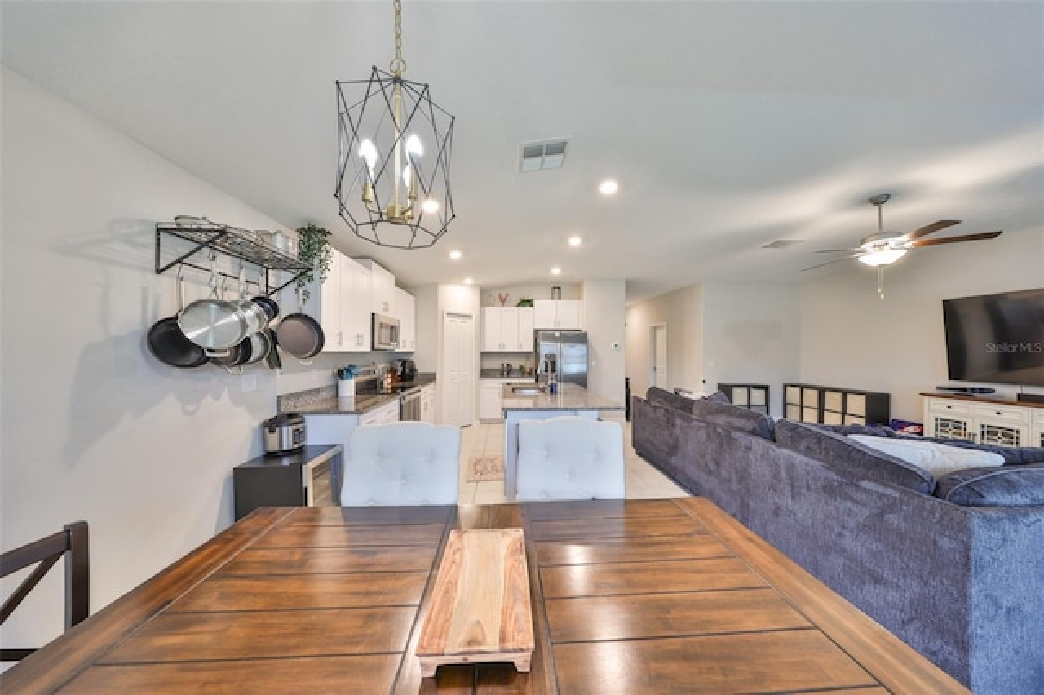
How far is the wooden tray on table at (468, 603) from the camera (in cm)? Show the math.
Edges: (474, 528), (474, 664)
Actual size ≈ 30.8 cm
Size in pixels = 664 - 528 = 136 px
Focal length ≈ 380 px
Distance = focal length * actual size / size in pixels = 380 * 30.8 / 136 = 86.1 cm
